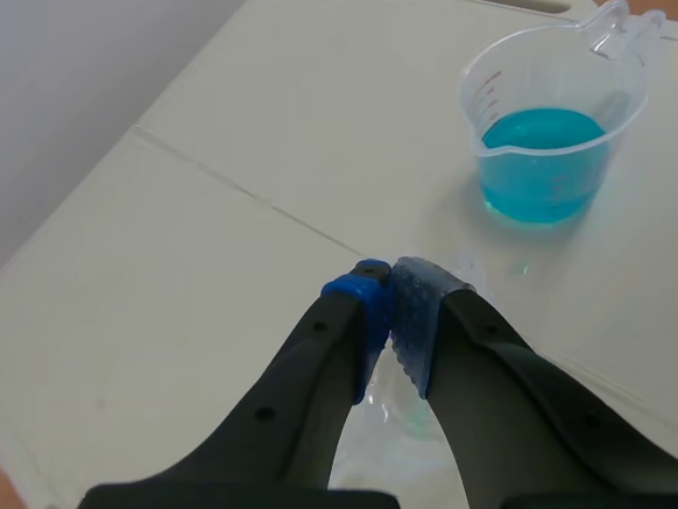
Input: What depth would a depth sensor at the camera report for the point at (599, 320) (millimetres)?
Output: 256 millimetres
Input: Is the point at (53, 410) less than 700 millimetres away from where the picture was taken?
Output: yep
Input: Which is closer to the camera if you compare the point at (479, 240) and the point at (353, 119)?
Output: the point at (479, 240)
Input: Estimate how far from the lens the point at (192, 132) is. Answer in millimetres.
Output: 440 millimetres
